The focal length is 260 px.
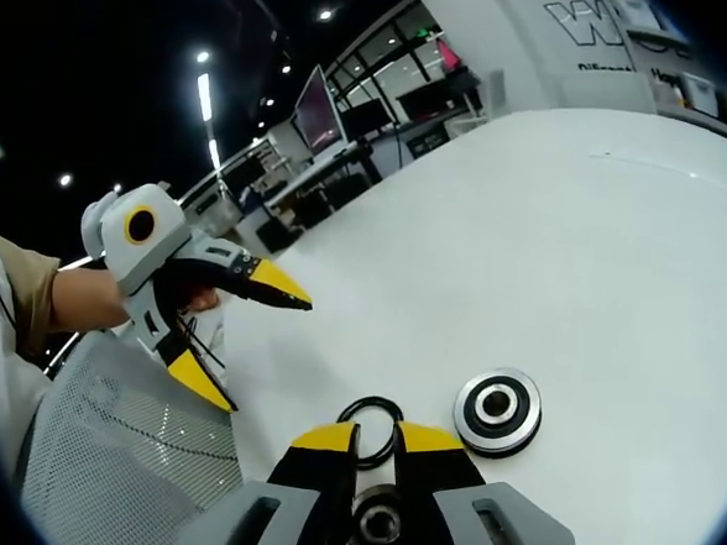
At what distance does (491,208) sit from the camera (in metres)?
0.271

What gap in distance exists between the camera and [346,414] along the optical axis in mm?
150

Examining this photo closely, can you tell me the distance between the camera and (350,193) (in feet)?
7.913

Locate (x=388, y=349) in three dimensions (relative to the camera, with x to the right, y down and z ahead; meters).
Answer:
(0.018, 0.055, 0.183)

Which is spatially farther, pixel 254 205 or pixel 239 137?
pixel 239 137

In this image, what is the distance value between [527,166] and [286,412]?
43.9 centimetres

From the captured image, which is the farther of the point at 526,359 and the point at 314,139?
the point at 314,139

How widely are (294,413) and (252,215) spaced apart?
3.353 metres

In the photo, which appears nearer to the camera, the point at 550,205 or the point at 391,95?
the point at 550,205

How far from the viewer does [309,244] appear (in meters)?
0.488

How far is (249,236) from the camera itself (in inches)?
124.84

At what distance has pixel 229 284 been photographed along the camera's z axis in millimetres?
180

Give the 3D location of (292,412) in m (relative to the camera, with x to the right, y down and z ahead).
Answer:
(-0.056, 0.106, 0.176)

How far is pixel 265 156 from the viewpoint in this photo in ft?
12.974

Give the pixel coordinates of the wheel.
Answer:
(380, 523)

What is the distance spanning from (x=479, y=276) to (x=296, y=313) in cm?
20.6

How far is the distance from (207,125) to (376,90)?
2.366 m

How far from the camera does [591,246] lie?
15.0 cm
